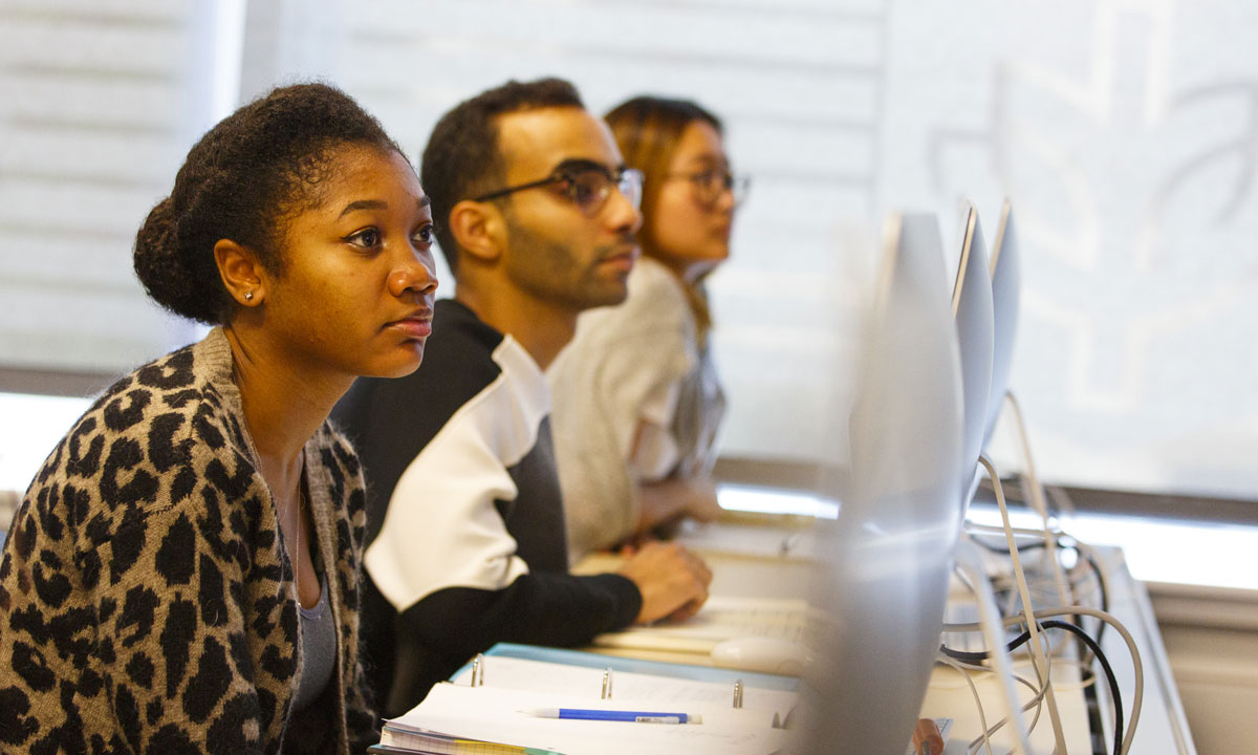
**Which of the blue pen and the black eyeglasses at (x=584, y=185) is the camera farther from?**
the black eyeglasses

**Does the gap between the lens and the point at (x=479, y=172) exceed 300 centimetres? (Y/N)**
N

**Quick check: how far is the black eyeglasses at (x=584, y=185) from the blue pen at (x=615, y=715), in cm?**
63 centimetres

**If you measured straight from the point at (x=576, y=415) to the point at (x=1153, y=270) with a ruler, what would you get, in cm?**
85 centimetres

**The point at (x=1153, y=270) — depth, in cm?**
238 centimetres

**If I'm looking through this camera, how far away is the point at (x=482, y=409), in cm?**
165 centimetres

